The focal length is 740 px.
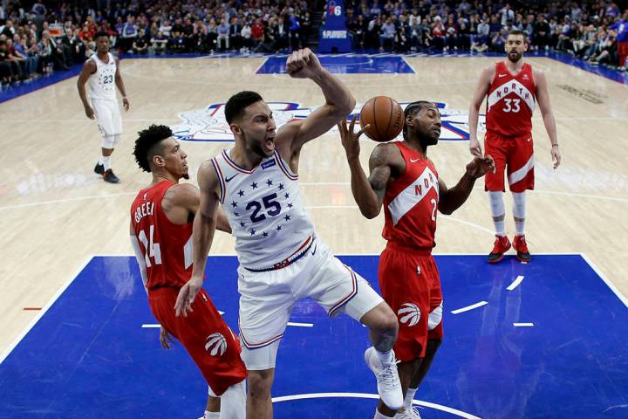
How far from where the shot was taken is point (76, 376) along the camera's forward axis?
16.8 ft

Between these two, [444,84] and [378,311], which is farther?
[444,84]

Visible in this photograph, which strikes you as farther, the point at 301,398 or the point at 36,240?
the point at 36,240

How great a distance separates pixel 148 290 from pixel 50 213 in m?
5.03

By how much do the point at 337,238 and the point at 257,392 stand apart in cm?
397

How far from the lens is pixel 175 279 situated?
13.4ft

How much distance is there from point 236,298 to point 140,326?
894 mm

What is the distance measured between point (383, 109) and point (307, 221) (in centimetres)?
93

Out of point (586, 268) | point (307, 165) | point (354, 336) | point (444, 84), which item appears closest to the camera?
point (354, 336)

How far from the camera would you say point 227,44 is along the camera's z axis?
2755 cm

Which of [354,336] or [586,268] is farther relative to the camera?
[586,268]

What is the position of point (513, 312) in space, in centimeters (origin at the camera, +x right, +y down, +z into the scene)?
(164, 85, 609)

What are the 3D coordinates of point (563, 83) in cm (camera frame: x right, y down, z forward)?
(612, -310, 1820)

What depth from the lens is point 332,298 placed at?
3959mm

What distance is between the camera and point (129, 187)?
971 centimetres

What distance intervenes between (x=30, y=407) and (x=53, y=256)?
2.87m

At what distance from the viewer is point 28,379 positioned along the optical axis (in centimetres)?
509

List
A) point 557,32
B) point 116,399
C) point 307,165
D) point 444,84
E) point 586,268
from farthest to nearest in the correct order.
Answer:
point 557,32 → point 444,84 → point 307,165 → point 586,268 → point 116,399

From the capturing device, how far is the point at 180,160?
14.1ft

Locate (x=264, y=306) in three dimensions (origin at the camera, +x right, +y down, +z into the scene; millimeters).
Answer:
(-261, 515, 3926)

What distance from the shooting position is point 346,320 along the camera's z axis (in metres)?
5.98

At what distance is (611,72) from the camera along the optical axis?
2033cm

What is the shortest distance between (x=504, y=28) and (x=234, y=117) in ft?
81.9
